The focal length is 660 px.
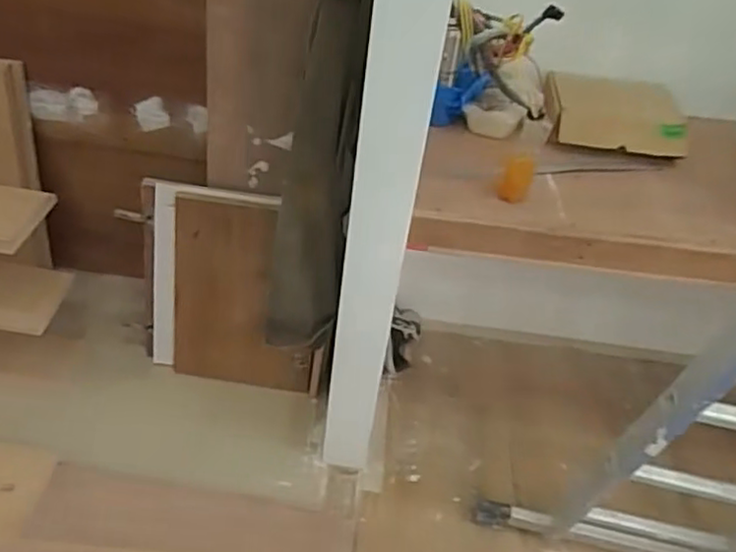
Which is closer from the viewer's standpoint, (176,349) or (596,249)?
(596,249)

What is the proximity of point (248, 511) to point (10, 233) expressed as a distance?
76.9 centimetres

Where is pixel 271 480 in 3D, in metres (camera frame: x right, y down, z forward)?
(-0.233, 0.485, 1.602)

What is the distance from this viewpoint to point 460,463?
1.695m

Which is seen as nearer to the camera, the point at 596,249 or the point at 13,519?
the point at 596,249

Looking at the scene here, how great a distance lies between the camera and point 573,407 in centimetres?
181.7

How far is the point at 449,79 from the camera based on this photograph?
125.0cm

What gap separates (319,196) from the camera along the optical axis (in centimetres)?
123.6

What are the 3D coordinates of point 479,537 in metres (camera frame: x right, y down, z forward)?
(0.251, 0.593, 1.570)

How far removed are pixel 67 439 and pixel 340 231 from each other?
2.893 ft

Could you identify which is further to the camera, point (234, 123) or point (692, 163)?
point (234, 123)

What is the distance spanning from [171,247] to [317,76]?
0.716 meters

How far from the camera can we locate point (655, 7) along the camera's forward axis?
3.681ft

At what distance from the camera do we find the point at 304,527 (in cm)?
142.8

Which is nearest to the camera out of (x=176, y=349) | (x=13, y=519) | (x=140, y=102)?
(x=13, y=519)

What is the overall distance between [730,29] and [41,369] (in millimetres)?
1692

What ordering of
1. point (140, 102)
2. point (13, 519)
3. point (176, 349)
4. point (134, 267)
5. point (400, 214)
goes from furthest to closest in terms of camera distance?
1. point (134, 267)
2. point (176, 349)
3. point (140, 102)
4. point (13, 519)
5. point (400, 214)

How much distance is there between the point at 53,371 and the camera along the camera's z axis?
5.513 ft

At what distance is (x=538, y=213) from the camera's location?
1179 millimetres

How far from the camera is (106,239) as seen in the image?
1.859m

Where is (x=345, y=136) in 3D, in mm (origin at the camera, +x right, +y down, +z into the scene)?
(-38, -240, 1120)

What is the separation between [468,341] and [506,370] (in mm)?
131

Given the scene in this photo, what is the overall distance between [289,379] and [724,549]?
999mm
